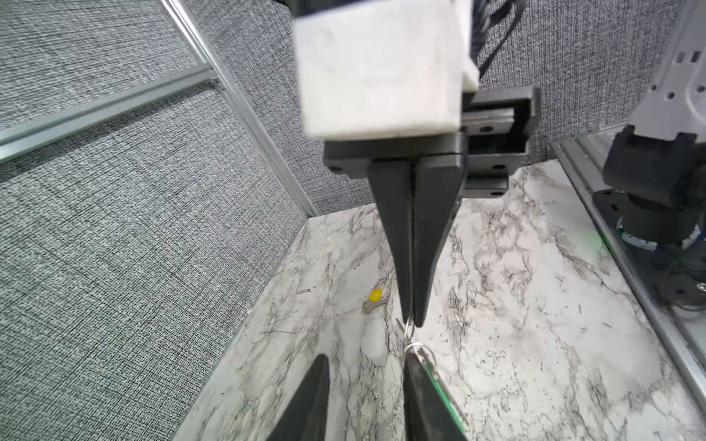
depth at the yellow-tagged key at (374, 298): 47.1 centimetres.
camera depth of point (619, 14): 43.3 centimetres.
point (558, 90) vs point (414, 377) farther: Point (558, 90).
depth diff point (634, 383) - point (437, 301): -16.4 centimetres.
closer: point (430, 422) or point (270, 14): Point (430, 422).
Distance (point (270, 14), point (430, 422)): 73.8 centimetres.
